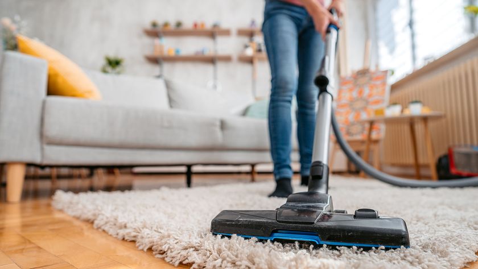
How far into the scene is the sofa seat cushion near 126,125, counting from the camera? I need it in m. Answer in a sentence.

The distance between the camera and the sofa seat cushion near 126,125 comes out to 1.9 meters.

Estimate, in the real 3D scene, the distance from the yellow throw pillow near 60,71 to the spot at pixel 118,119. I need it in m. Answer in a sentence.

Measured point to point, the yellow throw pillow near 60,71 and the spot at pixel 118,119 are 0.3 meters apart.

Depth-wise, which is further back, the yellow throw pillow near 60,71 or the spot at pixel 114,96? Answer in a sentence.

Of the yellow throw pillow near 60,71 and the spot at pixel 114,96, the one sitting further away is the spot at pixel 114,96.

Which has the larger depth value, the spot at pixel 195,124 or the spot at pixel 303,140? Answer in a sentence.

Of the pair the spot at pixel 195,124 and the spot at pixel 303,140, the one farther out is the spot at pixel 195,124.

